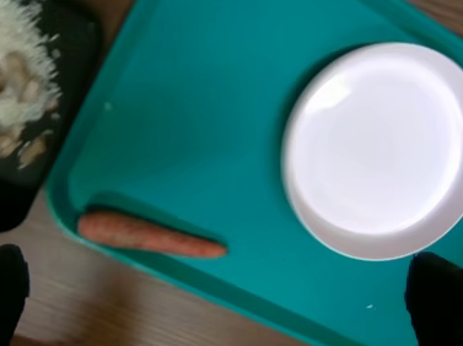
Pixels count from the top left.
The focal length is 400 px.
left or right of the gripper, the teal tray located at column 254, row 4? Right.
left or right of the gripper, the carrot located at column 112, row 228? Left.
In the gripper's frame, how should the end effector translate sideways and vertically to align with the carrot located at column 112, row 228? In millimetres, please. Left: 83 mm, then down: 138 mm.
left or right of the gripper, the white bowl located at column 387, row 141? Right.
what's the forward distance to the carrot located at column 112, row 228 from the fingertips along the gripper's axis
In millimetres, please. 175 mm.
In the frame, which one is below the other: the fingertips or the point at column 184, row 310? The point at column 184, row 310.
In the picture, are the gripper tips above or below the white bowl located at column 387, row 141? Below.
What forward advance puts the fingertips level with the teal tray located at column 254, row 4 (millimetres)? 260 mm.
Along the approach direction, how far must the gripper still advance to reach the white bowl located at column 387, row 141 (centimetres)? 23.8 cm.
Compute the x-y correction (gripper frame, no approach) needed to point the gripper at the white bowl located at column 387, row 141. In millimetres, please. Right: 149 mm, then down: 94 mm.
